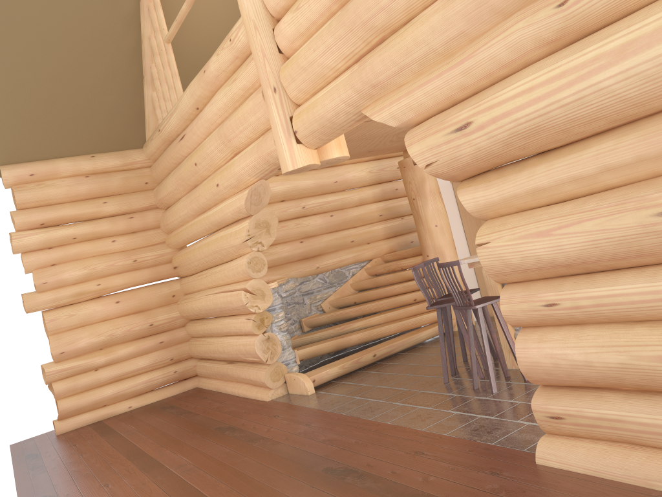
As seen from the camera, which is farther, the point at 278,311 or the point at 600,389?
the point at 278,311

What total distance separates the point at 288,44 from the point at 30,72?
522 centimetres

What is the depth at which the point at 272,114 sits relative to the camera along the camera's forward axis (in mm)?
5798

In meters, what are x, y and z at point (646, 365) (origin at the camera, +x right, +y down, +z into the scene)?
(1.67, 0.62, 3.04)

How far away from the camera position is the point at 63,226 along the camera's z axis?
31.1ft

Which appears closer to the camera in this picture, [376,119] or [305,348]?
[376,119]

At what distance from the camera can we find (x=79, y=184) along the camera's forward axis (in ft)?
31.6

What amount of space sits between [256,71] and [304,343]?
4.28 m

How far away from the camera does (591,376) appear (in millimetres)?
3383

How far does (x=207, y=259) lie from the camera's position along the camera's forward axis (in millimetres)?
8760

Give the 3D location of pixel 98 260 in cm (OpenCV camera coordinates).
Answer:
(-392, 20, 967)

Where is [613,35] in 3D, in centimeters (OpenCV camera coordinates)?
(142, -107, 288)

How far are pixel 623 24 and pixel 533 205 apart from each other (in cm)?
117

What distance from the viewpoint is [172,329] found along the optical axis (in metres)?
10.2

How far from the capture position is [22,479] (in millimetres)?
6851

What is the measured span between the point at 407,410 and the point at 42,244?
6707 millimetres

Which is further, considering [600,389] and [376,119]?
[376,119]

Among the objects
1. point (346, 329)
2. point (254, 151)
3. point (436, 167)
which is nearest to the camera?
point (436, 167)

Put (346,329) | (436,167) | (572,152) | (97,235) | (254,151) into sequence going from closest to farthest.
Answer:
(572,152) < (436,167) < (254,151) < (346,329) < (97,235)

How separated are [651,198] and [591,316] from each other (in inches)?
31.0

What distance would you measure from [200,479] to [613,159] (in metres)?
4.27

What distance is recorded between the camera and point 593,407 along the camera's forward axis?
3.43 metres

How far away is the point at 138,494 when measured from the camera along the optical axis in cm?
522
